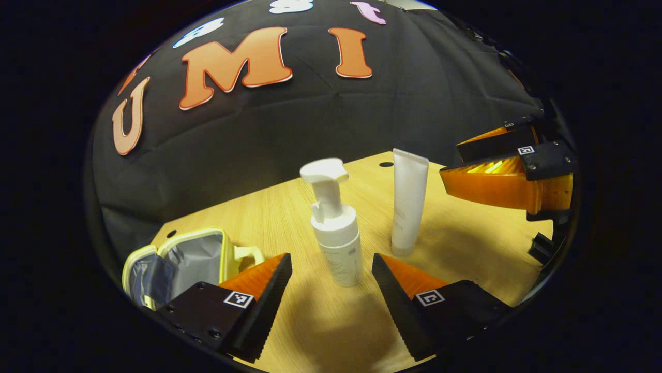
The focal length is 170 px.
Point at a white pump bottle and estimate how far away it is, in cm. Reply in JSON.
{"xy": [336, 228], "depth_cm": 14.3}
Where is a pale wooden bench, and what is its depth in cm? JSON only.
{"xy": [465, 243], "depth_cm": 22.8}
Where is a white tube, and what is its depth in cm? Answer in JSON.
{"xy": [408, 202], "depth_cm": 18.7}
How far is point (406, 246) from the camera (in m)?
0.23
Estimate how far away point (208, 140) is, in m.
0.41
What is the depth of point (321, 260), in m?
0.28
